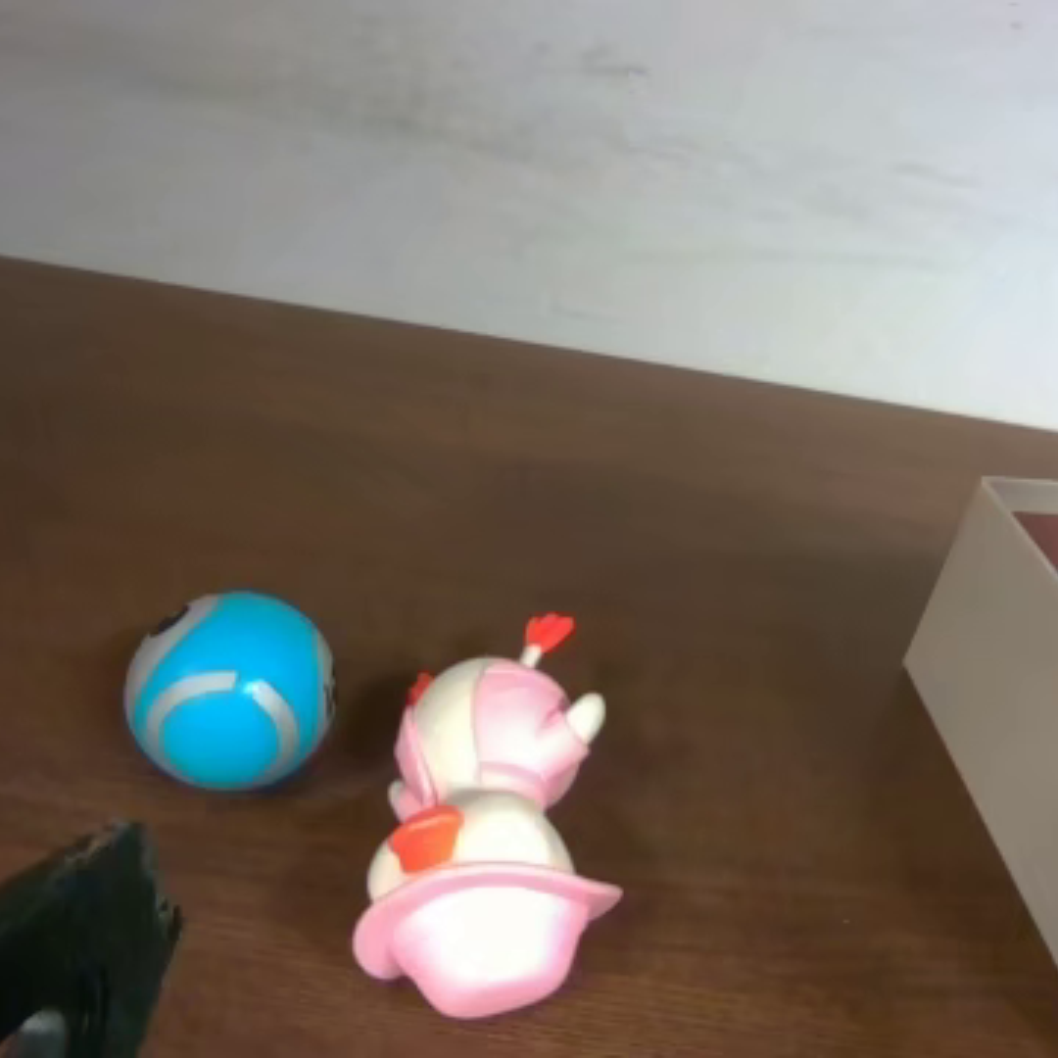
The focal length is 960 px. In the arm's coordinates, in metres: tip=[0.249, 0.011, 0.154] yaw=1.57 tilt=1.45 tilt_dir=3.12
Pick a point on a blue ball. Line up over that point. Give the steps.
Blue ball: pixel (230, 686)
Spot straight below the gripper: below the image
Gap right in the image ≈ -0.093 m
Gap up in the image ≈ 0.137 m
Image right, in the arm's axes = (cos(yaw), sin(yaw)) = (cos(1.57), sin(1.57)) = (0.001, 1.000)
Image up, in the arm's axes = (-sin(yaw), cos(yaw)) = (-1.000, 0.001)
Move = gap right · image right + gap up · image up = -0.093 · (0.001, 1.000) + 0.137 · (-1.000, 0.001) = (-0.137, -0.093) m
Target = tip + move = (0.249, 0.011) + (-0.137, -0.093) = (0.112, -0.082) m
Distance to move = √((-0.137)² + (-0.093)²) = 0.166 m
Lined up to begin with (within 0.02 m)? 0.166 ≥ 0.02, so no
